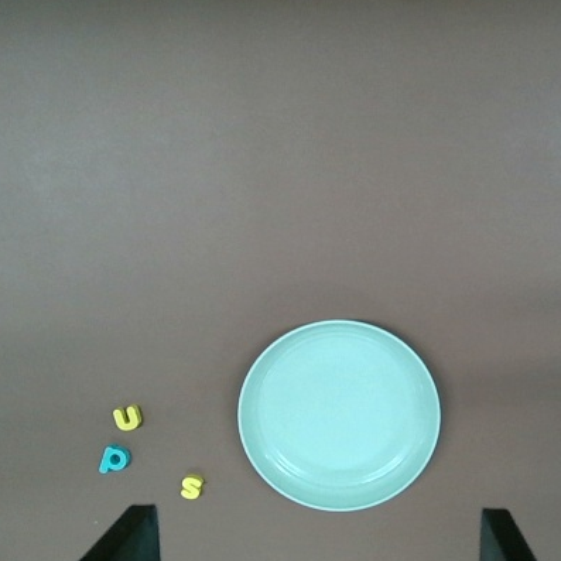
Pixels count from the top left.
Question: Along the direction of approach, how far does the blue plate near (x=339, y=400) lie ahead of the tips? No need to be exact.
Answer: 38 cm

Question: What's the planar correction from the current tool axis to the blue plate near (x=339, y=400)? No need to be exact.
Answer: 1 cm left, 6 cm down

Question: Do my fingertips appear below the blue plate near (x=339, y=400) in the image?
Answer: yes

